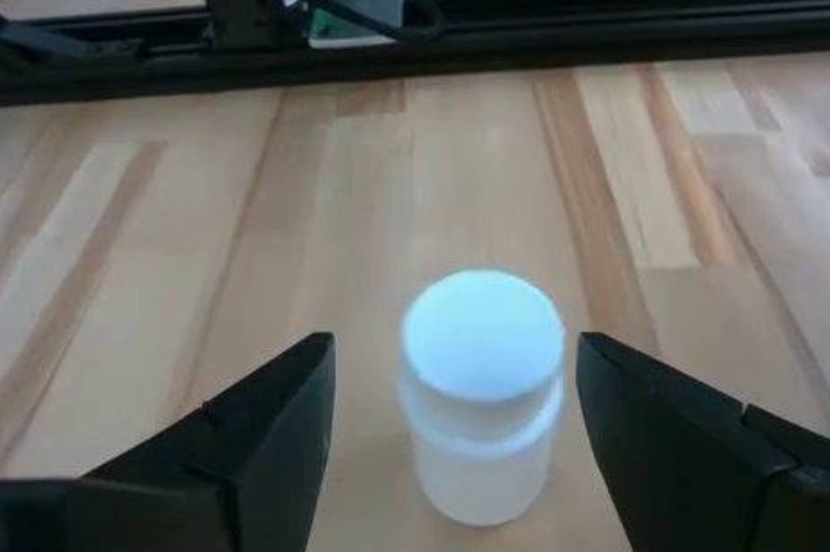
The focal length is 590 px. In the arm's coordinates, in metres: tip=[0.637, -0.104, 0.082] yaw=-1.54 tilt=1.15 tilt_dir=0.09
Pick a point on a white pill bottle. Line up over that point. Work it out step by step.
White pill bottle: at (480, 395)
Spot straight below the gripper: (474, 428)
Gap right in the image ≈ 0.001 m
Gap up in the image ≈ 0.002 m
Image right, in the arm's axes = (cos(yaw), sin(yaw)) = (cos(-1.54), sin(-1.54)) = (0.031, -1.000)
Image up, in the arm's axes = (-sin(yaw), cos(yaw)) = (1.000, 0.031)
Move = gap right × image right + gap up × image up = 0.001 × (0.031, -1.000) + 0.002 × (1.000, 0.031) = (0.002, -0.001) m
Goal = tip + move = (0.637, -0.104) + (0.002, -0.001) = (0.639, -0.105) m
Distance to move = √(0.002² + (-0.001)²) = 0.002 m
Lined up already (within 0.02 m)? 0.002 < 0.02, so yes
